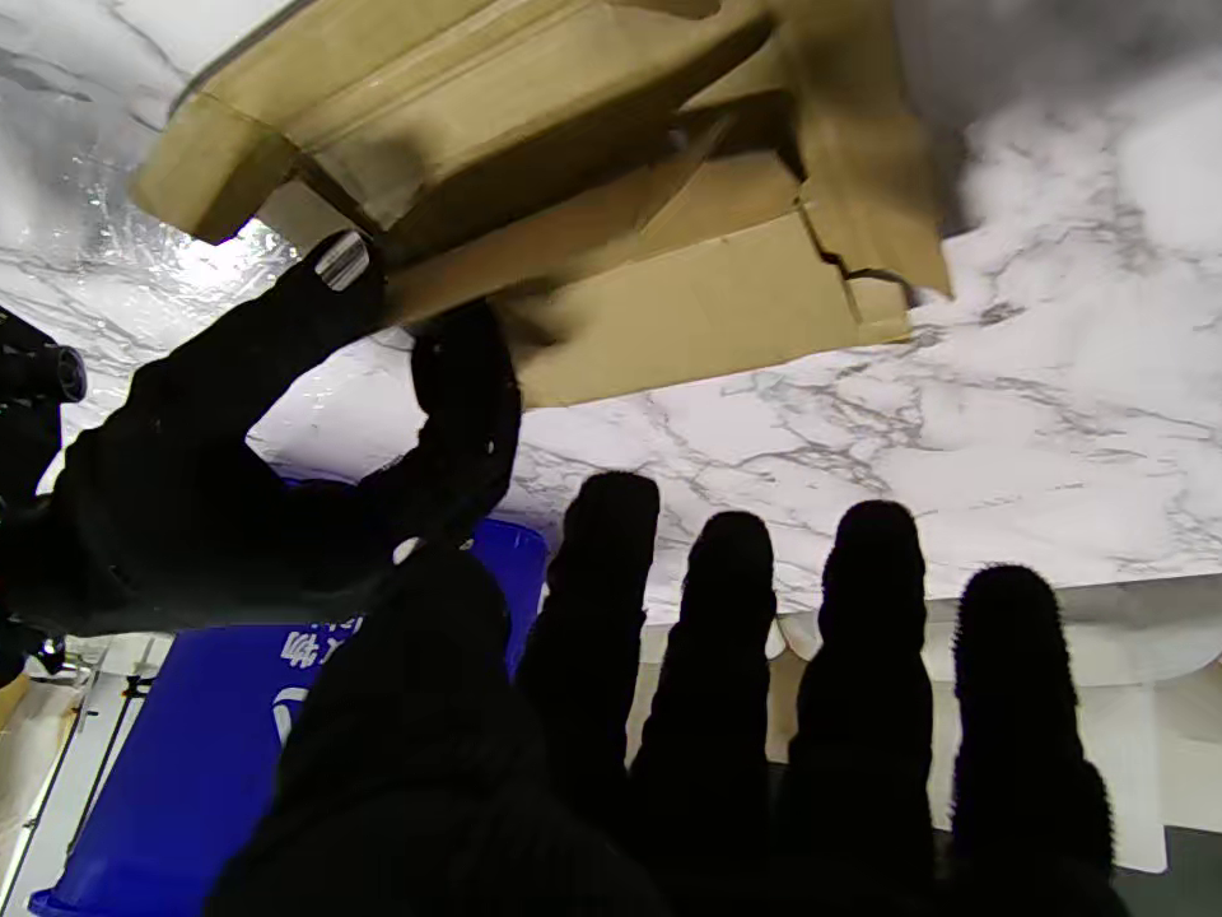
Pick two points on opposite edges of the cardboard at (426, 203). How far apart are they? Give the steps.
Physical size ≈ 21.0 cm
Edges: (140, 203), (936, 203)
Apparent size = 936 - 140 = 796 px
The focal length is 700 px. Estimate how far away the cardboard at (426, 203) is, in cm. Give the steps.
Distance from the camera = focal length * physical size / apparent size = 700 * 21.0 / 796 = 18.5 cm
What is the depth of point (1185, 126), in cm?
15.8
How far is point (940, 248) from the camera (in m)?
0.19
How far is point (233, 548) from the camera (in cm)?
18.3
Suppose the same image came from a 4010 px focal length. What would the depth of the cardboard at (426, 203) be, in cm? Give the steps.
Distance from the camera = focal length * physical size / apparent size = 4010 * 21.0 / 796 = 105.8 cm
